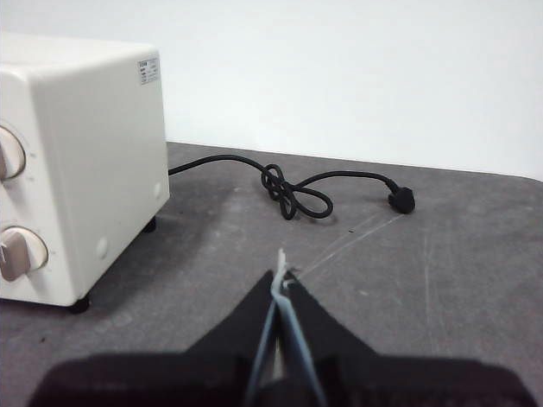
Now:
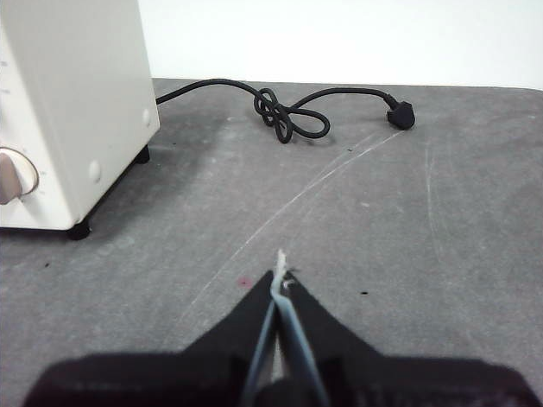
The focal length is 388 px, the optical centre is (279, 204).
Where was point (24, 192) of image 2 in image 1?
[32, 268]
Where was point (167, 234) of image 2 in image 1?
[165, 313]
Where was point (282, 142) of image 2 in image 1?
[286, 218]
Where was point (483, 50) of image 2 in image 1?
[481, 139]
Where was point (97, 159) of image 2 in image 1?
[106, 235]
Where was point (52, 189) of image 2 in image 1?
[59, 267]
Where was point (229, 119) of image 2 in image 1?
[236, 190]
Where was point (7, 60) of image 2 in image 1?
[35, 150]
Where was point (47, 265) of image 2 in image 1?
[42, 340]
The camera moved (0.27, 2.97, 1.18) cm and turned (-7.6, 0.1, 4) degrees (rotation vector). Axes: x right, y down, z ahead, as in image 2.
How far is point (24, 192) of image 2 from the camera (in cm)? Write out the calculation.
In image 1: (32, 268)
Lens distortion: small
Corrected for the turn = (32, 268) rotated by (7.6, -0.1, -4) degrees = (38, 233)
Parallax in y = 233 - 192 = 41 px
Pixels from centre = 233 - 204 = 29 px
Depth = (focal length · move down - pixels from centre · move ahead) / parallax = (388 · 2.97 - 29 · 1.18) / 41 = (1152.36 - 34.22) / 41 = 1118.14 / 41 = 27.3 cm
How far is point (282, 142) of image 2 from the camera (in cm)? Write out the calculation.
In image 1: (286, 218)
Lens distortion: small
Corrected for the turn = (286, 218) rotated by (7.6, -0.1, -4) degrees = (285, 166)
Parallax in y = 166 - 142 = 24 px
Pixels from centre = 166 - 204 = -38 px
Depth = (focal length · move down - pixels from centre · move ahead) / parallax = (388 · 2.97 - (-38) · 1.18) / 24 = (1152.36 - (-44.84)) / 24 = 1197.2 / 24 = 49.9 cm
